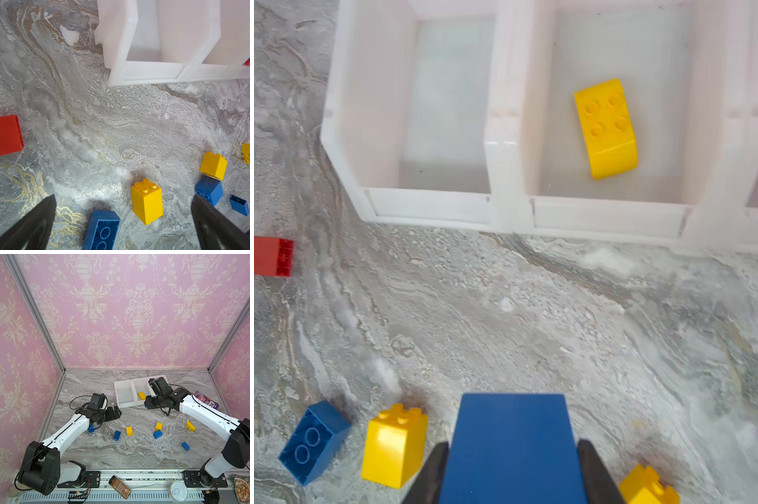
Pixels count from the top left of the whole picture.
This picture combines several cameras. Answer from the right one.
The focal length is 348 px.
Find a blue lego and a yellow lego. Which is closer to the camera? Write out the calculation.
Blue lego: pixel (513, 475), depth ≈ 7.7 cm
Yellow lego: pixel (607, 127), depth ≈ 23.7 cm
Comparison: 7.7 < 23.7
Closer to the camera: blue lego
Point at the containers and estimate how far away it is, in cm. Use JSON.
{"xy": [428, 203], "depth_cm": 24.3}
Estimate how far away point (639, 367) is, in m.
0.242
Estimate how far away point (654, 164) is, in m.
0.249
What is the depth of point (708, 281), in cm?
23.6
